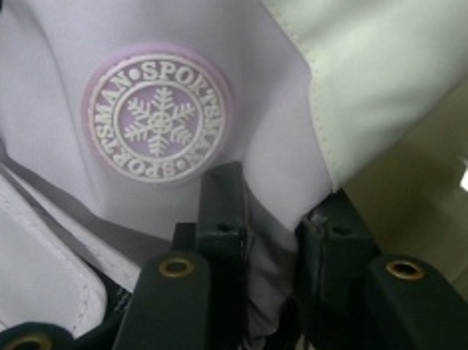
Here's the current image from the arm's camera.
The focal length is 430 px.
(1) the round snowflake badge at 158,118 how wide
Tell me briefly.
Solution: Best guess: 3.0 centimeters.
